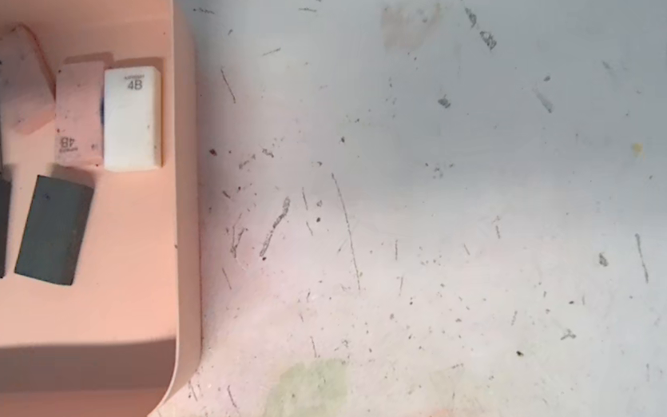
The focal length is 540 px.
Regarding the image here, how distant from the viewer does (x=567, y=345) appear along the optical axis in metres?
0.224

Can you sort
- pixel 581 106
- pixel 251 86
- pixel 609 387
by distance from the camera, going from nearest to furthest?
pixel 609 387 < pixel 581 106 < pixel 251 86

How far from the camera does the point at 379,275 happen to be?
0.239 metres

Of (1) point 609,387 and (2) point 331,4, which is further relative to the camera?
(2) point 331,4

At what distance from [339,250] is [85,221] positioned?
12.5 centimetres

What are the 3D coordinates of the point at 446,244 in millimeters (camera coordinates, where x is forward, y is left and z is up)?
(237, -49, -16)

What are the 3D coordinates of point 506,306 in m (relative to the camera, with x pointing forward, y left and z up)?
(0.230, -0.073, -0.039)

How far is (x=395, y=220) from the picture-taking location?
0.793ft

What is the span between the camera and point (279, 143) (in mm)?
254

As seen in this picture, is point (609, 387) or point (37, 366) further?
point (37, 366)

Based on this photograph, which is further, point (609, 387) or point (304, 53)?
point (304, 53)

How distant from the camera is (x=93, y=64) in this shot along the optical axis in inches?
10.22

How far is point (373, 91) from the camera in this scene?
0.829 ft

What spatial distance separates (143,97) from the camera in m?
0.255

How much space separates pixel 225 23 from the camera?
10.55 inches

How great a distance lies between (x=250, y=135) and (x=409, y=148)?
0.075 m

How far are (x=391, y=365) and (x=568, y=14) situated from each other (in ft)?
0.537

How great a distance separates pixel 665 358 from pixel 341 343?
13.1cm

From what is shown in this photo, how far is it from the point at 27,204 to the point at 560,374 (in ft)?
0.845

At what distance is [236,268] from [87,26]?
0.138m

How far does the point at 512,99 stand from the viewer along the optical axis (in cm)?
24.4

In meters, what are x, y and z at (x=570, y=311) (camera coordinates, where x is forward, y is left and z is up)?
(0.226, -0.099, -0.041)

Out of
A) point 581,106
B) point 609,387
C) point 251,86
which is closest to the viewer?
point 609,387
